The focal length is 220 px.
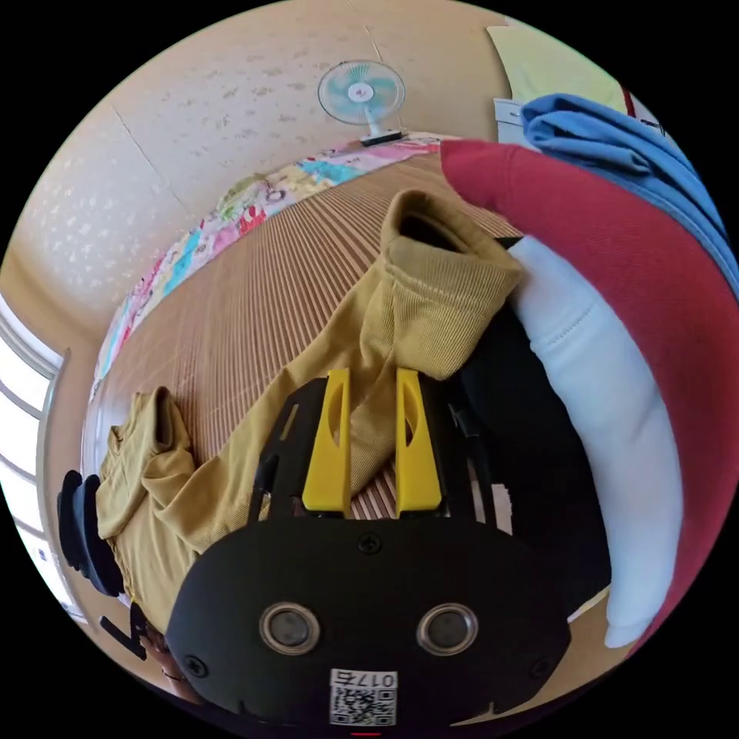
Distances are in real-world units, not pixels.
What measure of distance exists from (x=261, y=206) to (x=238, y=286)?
53.5 cm

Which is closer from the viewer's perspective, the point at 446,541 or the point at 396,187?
the point at 446,541

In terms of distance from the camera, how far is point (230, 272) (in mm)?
395

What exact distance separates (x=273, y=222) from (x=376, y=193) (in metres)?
0.286

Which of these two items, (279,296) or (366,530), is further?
(279,296)

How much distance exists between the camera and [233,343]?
0.923ft

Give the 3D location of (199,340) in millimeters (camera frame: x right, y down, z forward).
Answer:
(-310, -68, 317)

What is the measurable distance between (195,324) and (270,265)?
0.650 ft

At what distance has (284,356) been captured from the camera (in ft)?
0.790

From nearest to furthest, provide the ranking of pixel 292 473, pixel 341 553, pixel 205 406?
pixel 341 553 → pixel 292 473 → pixel 205 406

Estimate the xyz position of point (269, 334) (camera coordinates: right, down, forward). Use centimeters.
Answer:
(-13.5, -5.8, 26.4)

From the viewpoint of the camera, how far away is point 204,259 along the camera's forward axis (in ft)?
1.723

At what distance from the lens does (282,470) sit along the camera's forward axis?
6.8 cm

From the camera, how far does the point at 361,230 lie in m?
0.316

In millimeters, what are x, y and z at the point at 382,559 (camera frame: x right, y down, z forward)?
(3, 43, 41)

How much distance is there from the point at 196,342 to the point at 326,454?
1.312 feet

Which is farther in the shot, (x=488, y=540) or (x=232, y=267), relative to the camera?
(x=232, y=267)

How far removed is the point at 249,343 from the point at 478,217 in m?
0.404

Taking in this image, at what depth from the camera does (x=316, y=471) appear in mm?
68

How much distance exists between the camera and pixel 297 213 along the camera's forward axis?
0.437 meters

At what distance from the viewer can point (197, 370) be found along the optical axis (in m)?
0.283

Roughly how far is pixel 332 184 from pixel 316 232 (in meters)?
0.319

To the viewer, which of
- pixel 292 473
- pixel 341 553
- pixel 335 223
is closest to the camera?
pixel 341 553
